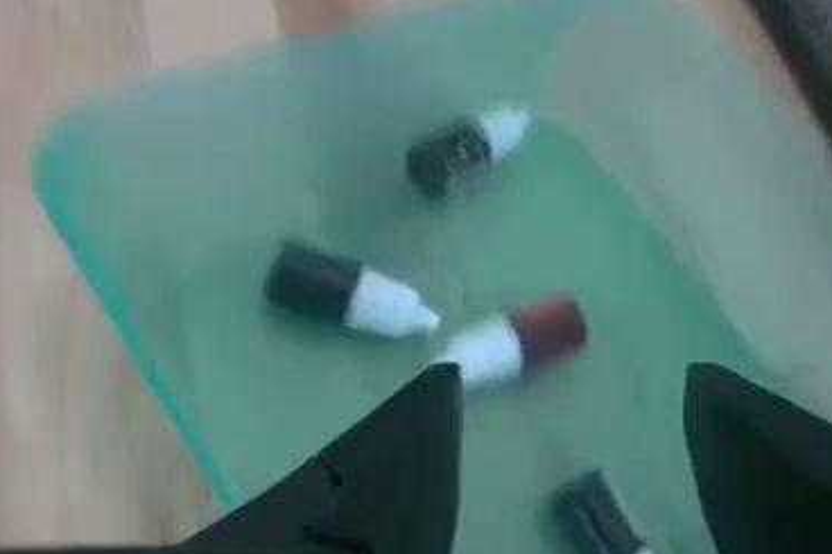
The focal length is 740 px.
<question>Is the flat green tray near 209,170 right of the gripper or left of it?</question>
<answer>Left.</answer>
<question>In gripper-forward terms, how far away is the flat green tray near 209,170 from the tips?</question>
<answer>About 12.8 cm.</answer>
